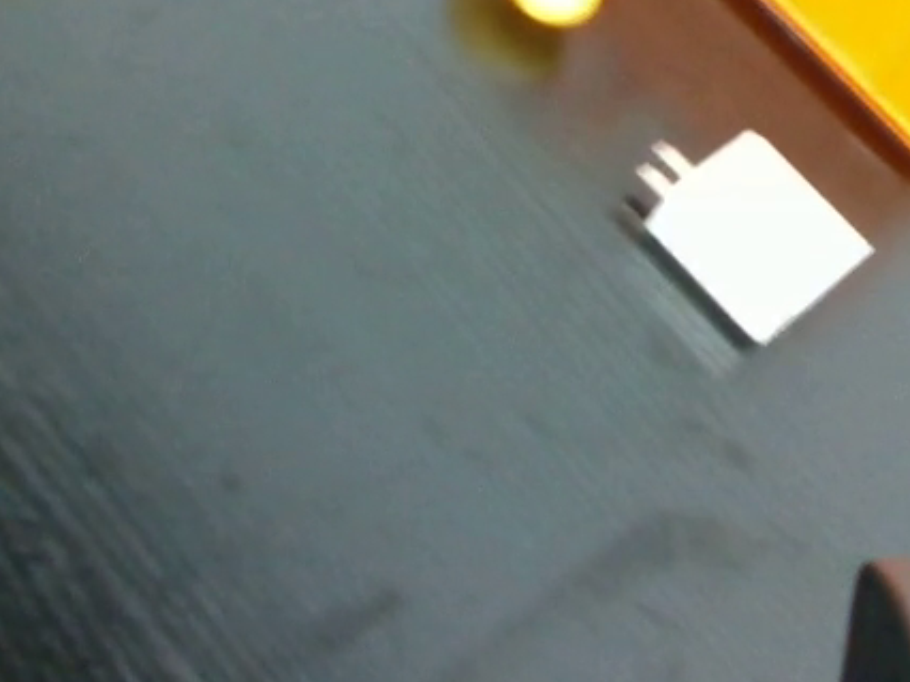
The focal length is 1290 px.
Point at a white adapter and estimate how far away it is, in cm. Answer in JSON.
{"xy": [740, 217], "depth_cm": 43.0}
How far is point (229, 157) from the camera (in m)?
0.405
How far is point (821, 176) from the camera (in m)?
0.498
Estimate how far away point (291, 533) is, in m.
0.348
